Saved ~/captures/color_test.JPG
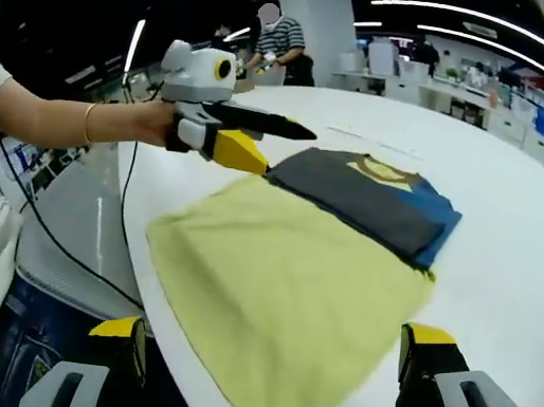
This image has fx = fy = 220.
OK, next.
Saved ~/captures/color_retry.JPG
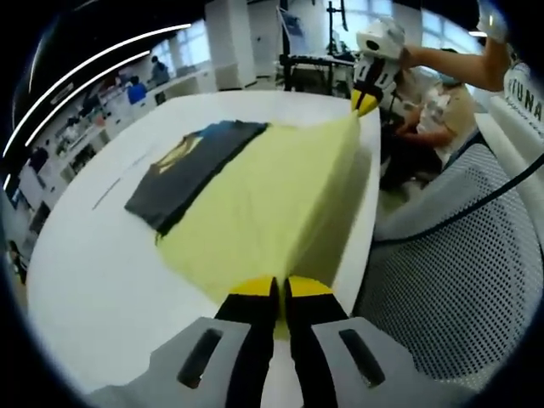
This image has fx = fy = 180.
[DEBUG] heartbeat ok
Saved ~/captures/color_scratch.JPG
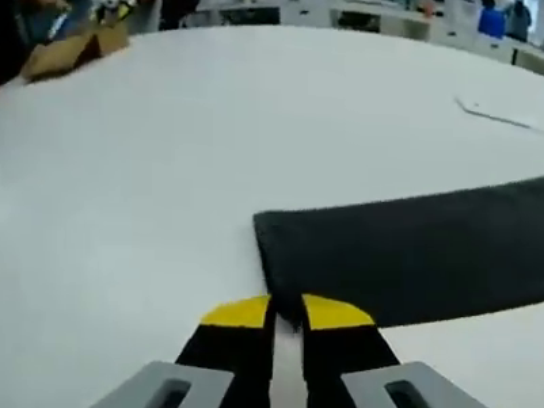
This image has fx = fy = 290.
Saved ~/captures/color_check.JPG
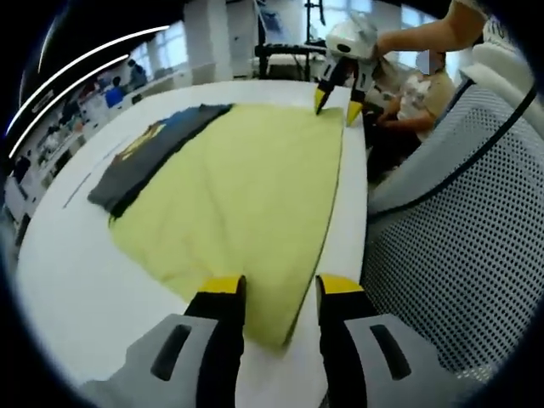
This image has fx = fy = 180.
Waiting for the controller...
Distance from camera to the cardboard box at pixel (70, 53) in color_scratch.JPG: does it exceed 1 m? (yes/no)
no
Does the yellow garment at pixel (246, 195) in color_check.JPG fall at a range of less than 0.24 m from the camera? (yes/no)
yes
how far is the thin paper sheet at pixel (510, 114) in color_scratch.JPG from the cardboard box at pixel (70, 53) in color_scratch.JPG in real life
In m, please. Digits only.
1.079
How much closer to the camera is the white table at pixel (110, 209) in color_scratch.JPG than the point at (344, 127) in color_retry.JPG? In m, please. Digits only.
0.033
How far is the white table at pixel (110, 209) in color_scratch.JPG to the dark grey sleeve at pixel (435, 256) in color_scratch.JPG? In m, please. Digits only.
0.253
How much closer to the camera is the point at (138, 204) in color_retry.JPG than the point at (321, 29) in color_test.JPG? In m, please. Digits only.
1.954
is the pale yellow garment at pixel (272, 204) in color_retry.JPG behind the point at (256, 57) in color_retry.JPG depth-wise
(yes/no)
no
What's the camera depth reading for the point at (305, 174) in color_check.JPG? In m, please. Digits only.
0.195
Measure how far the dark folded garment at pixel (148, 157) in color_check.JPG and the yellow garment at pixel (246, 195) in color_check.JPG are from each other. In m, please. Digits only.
0.211
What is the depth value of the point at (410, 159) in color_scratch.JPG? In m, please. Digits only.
0.261
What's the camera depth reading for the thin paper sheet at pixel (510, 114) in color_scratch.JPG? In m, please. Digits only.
0.345
